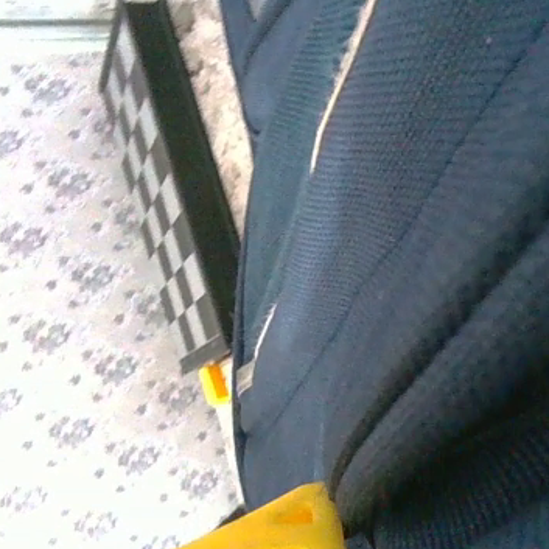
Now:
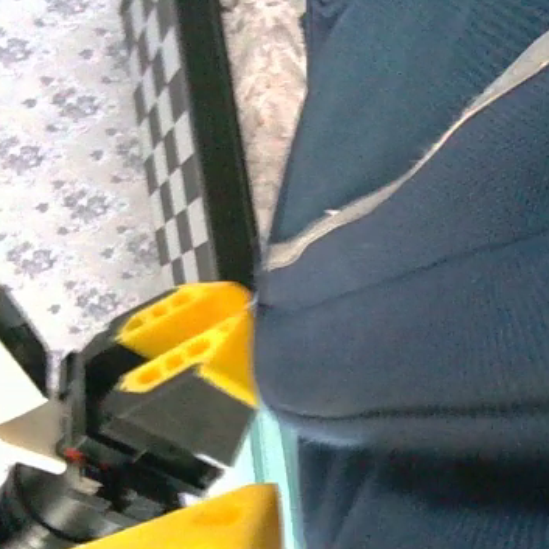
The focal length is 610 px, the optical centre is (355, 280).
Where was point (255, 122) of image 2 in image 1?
[235, 172]
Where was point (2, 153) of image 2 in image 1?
[7, 239]
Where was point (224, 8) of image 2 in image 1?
[192, 73]
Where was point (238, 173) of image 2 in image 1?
[227, 225]
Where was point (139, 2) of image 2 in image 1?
[114, 79]
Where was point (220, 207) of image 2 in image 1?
[213, 257]
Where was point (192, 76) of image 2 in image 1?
[170, 141]
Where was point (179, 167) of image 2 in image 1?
[171, 226]
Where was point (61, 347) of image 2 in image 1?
[86, 416]
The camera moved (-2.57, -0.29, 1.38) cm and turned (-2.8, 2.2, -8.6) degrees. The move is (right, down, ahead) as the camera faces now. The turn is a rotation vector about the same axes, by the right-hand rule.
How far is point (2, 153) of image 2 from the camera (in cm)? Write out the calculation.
In image 1: (7, 239)
Lens distortion: small
Corrected for the turn = (7, 239) rotated by (2.8, -2.2, 8.6) degrees = (-14, 153)
Shift in x = -14 - 2 = -16 px
Pixels from centre = -14 - 355 = -369 px
Depth = (focal length * move right - pixels from centre * move ahead) / shift = (610 * (-2.57) - (-369) * 1.38) / (-16) = (-1567.7 - (-509.22)) / (-16) = -1058.48 / (-16) = 66.2 cm
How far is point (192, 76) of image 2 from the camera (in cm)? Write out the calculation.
In image 1: (170, 141)
Lens distortion: small
Corrected for the turn = (170, 141) rotated by (2.8, -2.2, 8.6) degrees = (167, 79)
Shift in x = 167 - 192 = -25 px
Pixels from centre = 167 - 355 = -188 px
Depth = (focal length * move right - pixels from centre * move ahead) / shift = (610 * (-2.57) - (-188) * 1.38) / (-25) = (-1567.7 - (-259.44)) / (-25) = -1308.26 / (-25) = 52.3 cm
